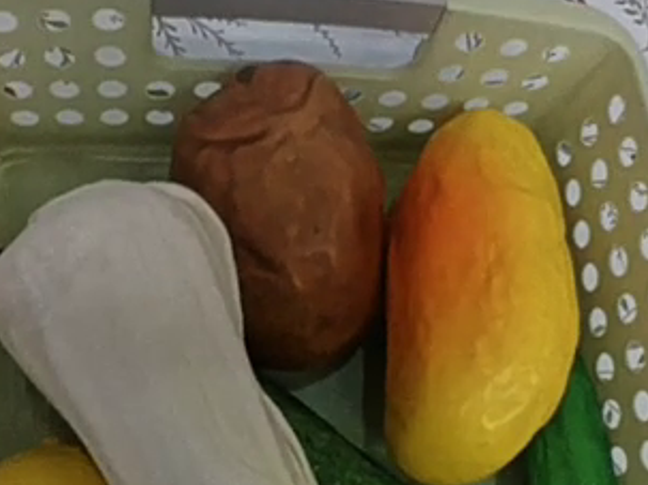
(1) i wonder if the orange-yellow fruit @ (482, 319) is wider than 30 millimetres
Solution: yes
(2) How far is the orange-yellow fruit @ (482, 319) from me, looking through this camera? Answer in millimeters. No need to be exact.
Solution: 189
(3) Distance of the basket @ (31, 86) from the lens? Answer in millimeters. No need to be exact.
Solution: 197
